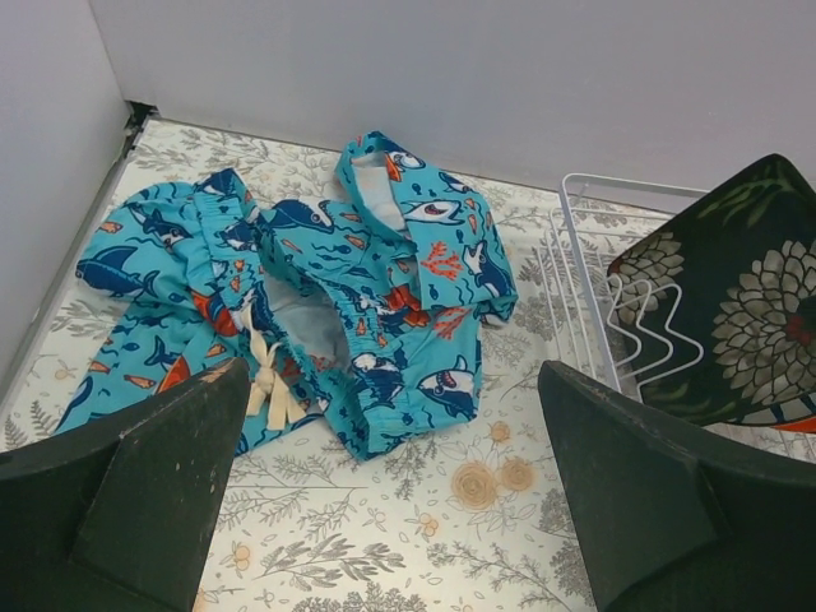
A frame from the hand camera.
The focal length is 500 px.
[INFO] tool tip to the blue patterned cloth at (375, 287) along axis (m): 0.234
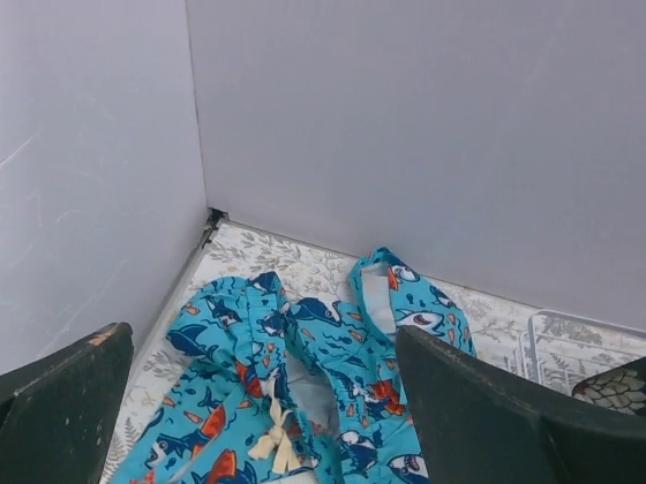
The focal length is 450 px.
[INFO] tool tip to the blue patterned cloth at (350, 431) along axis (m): 0.106
